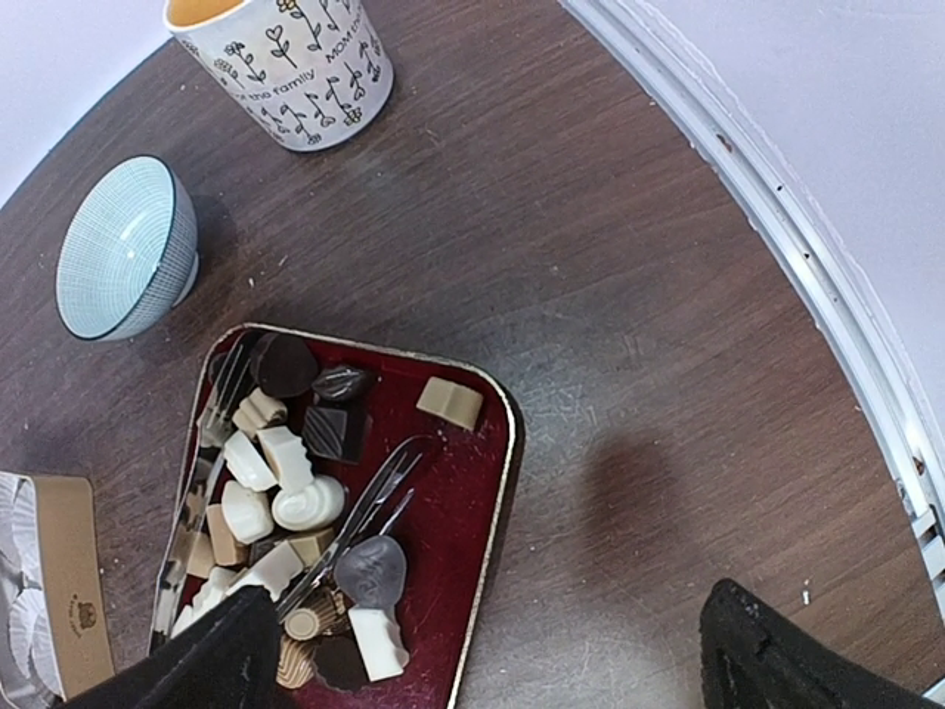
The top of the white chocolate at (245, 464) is 3.1 cm above the table.
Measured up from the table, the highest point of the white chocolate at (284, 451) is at 3.1 cm.
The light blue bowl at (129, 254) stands 5.9 cm high.
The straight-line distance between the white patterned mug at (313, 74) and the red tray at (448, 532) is 22.7 cm.
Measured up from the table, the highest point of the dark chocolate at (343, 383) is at 1.5 cm.
